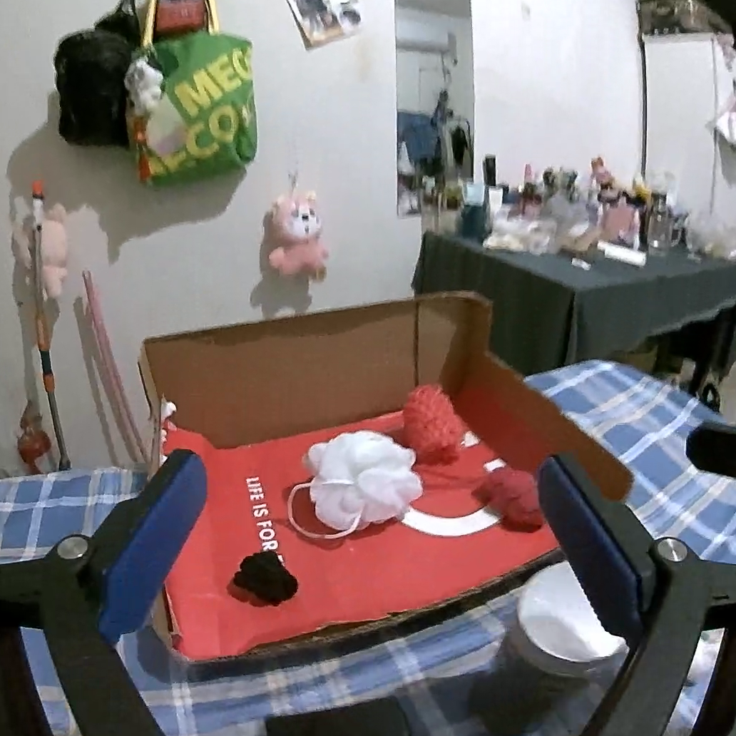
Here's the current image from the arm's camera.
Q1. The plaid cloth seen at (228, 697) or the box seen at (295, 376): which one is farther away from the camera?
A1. The box

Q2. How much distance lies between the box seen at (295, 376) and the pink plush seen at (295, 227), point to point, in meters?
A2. Approximately 0.81 m

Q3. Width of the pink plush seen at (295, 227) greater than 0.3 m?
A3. No

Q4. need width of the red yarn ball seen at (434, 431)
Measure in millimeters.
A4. Approximately 61 mm

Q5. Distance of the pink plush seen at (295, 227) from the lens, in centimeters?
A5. Approximately 118 cm

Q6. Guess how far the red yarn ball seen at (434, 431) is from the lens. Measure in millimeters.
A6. Approximately 422 mm

